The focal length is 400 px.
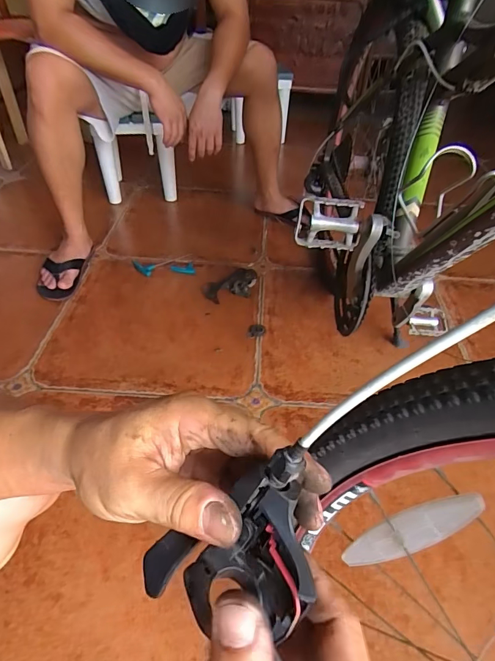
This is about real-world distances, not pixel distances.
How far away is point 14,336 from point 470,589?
3.295 feet

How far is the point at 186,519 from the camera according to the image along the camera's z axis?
18.4 cm

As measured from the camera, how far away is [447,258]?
49.6 cm

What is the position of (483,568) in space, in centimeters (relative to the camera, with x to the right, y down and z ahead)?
(36.4, 36.6, 60.9)

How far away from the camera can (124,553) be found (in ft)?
2.020

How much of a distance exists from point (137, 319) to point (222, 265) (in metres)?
0.322

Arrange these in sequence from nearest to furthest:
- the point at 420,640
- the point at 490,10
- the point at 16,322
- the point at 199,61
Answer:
the point at 490,10
the point at 420,640
the point at 16,322
the point at 199,61

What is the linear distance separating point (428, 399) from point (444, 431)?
0.025m

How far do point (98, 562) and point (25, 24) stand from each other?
161.9 cm

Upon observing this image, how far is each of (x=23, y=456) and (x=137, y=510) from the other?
9.8cm

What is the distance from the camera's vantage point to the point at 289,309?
1014 millimetres

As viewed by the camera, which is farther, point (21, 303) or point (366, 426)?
point (21, 303)

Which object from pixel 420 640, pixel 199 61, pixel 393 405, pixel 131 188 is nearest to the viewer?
pixel 393 405

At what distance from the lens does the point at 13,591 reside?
0.576m

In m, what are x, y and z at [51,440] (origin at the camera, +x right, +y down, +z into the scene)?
(-0.112, 0.063, 0.232)

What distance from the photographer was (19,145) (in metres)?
1.626

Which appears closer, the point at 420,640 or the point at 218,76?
the point at 420,640

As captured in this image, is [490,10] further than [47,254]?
No

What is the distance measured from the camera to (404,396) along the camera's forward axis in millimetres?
260

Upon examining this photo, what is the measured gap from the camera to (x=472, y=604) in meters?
0.572

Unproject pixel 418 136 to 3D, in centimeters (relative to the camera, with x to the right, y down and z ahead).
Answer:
(24.9, -28.1, 57.5)

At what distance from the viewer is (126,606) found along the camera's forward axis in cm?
56.5

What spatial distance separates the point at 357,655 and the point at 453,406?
0.454ft
